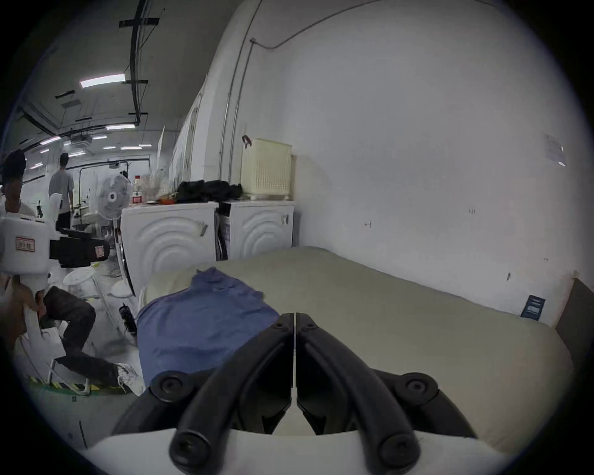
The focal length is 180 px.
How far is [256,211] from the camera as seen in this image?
1.146 meters

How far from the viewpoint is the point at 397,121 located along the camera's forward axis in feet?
2.675

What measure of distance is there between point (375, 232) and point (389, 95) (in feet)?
3.068

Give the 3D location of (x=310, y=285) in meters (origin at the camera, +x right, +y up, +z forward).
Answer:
(0.058, -0.209, 0.761)

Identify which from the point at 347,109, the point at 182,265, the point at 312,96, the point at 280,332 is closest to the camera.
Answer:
the point at 280,332

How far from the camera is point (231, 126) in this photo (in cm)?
160.4

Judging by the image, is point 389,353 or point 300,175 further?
point 300,175

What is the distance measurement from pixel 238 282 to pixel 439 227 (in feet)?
3.472

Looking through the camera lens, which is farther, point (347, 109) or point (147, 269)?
point (347, 109)

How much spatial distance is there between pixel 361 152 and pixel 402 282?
85.0 cm

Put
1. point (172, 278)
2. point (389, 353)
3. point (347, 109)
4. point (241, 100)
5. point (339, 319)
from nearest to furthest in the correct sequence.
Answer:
point (389, 353)
point (339, 319)
point (172, 278)
point (347, 109)
point (241, 100)

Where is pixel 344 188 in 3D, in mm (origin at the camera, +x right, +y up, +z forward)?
(332, 347, 1182)

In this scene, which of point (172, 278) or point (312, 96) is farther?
point (312, 96)

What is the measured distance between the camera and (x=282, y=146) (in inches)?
51.85

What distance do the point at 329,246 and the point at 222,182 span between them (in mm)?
898

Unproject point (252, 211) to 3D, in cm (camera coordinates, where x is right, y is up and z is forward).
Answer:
(-29.1, 17.8, 112.9)

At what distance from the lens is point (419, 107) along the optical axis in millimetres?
687

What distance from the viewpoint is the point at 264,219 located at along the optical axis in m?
1.211

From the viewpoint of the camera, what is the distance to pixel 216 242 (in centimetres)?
101.6

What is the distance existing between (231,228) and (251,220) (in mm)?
153

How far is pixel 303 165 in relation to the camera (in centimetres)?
141.7

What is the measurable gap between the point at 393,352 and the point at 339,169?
1.147 metres

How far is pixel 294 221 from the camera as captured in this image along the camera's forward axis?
1577 mm
